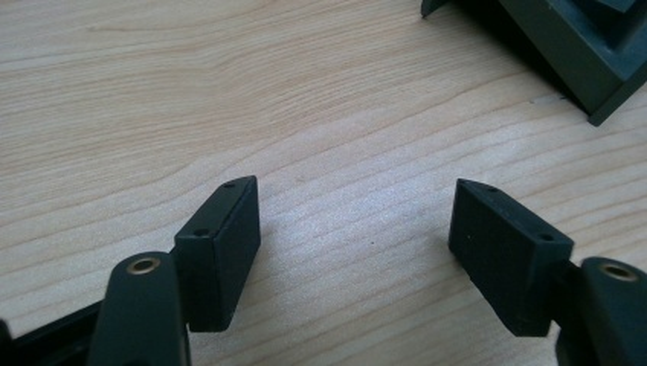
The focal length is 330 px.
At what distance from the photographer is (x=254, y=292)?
0.339ft

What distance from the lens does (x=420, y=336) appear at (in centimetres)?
9.8

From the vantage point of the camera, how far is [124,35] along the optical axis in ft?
0.520

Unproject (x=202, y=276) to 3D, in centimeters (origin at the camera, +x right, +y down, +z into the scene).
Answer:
(-2.4, 1.9, 6.6)

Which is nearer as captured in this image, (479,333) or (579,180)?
(479,333)

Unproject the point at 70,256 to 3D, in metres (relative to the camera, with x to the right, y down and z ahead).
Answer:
(-0.082, 0.024, 0.107)

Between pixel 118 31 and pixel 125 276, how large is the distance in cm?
15.0

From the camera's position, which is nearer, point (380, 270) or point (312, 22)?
point (380, 270)

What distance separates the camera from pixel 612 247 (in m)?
0.112

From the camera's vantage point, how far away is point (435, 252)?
0.110 metres

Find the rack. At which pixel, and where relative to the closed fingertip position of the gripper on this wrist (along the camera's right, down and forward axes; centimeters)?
(557, 46), offset (8.4, -6.2, 1.8)

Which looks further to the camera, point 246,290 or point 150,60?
point 150,60

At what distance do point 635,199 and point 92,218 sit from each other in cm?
19.5

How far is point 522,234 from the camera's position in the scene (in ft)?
0.223

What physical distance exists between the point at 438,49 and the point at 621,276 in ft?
0.410

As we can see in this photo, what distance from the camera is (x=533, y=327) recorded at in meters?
0.070

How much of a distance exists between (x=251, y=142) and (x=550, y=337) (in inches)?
4.43

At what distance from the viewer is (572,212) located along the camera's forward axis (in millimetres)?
118
